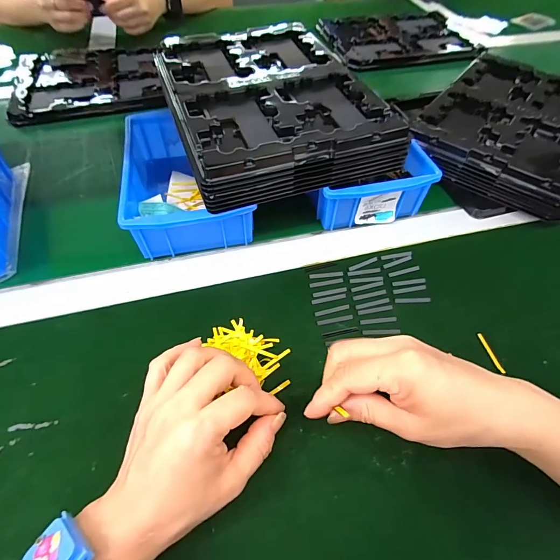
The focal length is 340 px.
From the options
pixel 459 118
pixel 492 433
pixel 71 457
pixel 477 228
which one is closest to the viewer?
pixel 492 433

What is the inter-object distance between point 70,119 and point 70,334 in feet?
1.300

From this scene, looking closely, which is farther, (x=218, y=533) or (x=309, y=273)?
(x=309, y=273)

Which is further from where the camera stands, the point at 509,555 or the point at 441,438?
the point at 509,555

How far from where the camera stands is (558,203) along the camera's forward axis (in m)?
0.384

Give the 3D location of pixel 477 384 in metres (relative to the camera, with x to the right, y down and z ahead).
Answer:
(0.123, 0.065, 0.212)

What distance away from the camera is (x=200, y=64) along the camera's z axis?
16.40 inches

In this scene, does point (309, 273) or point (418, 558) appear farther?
point (309, 273)

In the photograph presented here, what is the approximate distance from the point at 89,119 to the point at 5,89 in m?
0.184

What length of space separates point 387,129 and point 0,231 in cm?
42.4

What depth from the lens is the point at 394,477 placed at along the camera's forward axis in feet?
0.838

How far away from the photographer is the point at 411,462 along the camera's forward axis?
260 millimetres

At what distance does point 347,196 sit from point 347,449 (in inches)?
9.48

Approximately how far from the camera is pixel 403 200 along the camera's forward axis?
389 mm

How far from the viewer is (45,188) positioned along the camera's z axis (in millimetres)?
433

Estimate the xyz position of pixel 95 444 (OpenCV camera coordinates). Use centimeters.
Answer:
(-14.6, 12.9, 26.9)

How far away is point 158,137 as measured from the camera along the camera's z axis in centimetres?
45.2

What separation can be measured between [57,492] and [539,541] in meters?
0.342

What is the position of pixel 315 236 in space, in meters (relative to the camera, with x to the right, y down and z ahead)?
(0.042, -0.051, 0.400)

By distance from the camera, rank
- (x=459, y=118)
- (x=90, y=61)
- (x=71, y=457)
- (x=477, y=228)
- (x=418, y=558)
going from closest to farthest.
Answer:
1. (x=418, y=558)
2. (x=71, y=457)
3. (x=477, y=228)
4. (x=459, y=118)
5. (x=90, y=61)

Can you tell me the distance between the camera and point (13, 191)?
42.5cm

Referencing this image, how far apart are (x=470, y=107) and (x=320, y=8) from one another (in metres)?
0.485

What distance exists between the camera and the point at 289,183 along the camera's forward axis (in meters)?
0.339
